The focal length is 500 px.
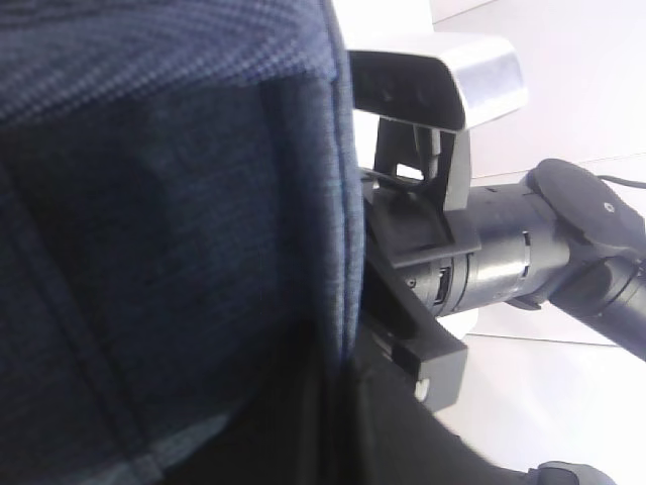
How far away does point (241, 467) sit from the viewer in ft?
0.210

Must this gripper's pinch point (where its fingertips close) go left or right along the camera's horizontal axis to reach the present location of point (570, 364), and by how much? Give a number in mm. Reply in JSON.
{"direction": "right", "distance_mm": 420}

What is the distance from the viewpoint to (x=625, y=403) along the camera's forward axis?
0.814 m

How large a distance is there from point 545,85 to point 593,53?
0.253 feet

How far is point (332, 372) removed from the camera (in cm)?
9.7

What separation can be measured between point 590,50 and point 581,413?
0.591 metres

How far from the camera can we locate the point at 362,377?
90mm

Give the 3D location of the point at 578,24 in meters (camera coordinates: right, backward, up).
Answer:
(0.370, -0.726, 0.292)

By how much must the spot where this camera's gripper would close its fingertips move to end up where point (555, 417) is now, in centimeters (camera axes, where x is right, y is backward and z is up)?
(40.6, -75.9, -30.4)

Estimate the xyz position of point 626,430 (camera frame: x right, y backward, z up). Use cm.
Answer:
(49.6, -81.9, -33.5)

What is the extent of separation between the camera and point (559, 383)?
0.868m

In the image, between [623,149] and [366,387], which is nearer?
[366,387]

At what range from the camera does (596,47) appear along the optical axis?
72.5cm

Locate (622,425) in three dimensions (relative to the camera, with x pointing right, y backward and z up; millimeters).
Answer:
(490, -820, -327)

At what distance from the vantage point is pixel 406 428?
2.92 inches

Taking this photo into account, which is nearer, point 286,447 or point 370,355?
point 286,447

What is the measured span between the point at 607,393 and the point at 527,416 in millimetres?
145

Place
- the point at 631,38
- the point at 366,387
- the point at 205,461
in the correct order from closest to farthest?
the point at 205,461, the point at 366,387, the point at 631,38

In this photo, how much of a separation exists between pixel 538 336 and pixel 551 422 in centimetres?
15.6

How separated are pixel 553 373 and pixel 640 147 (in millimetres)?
400

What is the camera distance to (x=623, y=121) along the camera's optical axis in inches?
29.36

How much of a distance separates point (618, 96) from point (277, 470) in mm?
832

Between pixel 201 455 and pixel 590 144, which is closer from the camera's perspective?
pixel 201 455

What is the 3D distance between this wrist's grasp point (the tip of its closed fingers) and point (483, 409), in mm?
941

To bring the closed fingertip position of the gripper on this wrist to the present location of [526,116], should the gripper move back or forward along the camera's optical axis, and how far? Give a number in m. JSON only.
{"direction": "forward", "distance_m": 0.700}

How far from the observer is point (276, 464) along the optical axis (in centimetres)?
6.5

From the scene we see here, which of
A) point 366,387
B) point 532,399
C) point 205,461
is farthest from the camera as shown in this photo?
point 532,399
